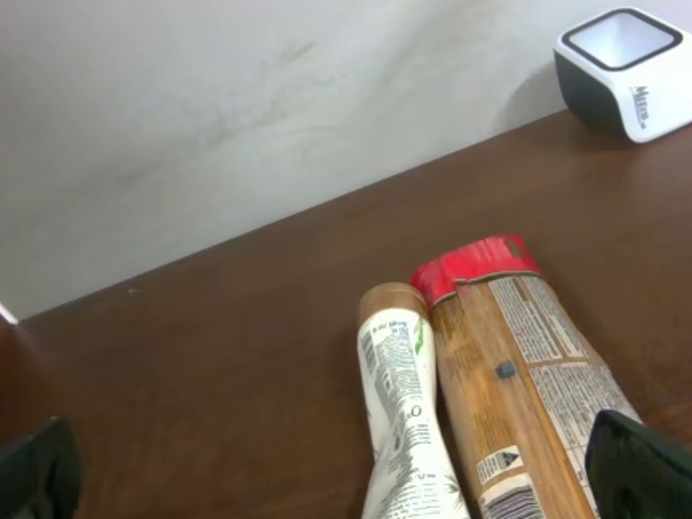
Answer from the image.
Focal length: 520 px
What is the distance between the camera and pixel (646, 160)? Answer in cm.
43.6 centimetres
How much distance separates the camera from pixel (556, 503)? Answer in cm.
20.3 centimetres
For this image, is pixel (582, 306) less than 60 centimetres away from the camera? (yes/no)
yes
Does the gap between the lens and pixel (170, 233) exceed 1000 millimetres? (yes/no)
no
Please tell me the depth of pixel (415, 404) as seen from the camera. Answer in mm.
263 millimetres
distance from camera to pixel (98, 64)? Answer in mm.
548 millimetres
